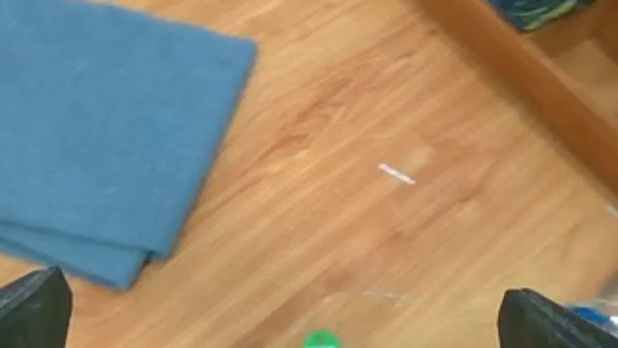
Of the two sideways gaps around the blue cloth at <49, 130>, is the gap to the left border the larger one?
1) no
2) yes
1
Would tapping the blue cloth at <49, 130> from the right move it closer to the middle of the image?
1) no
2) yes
1
